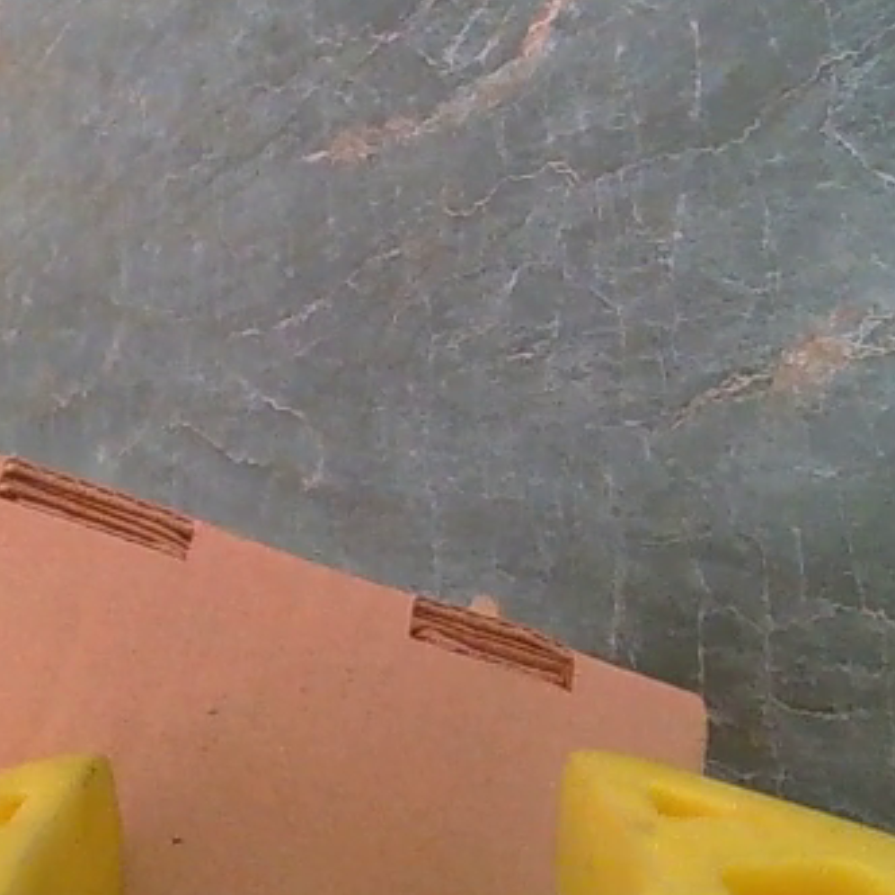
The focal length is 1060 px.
Prompt: How distant is the salmon-orange cardboard box at (341, 748) from the gripper fingertips?
Response: 1 cm.

